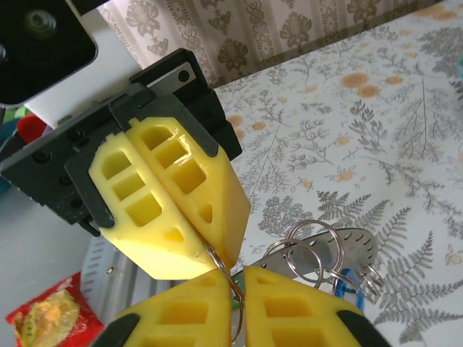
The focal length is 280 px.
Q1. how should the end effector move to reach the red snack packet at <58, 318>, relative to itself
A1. 17.9 cm to the left, 18.3 cm down, 12.8 cm forward

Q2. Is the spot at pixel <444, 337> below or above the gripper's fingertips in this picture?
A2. below

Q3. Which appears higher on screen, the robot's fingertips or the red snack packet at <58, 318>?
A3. the robot's fingertips

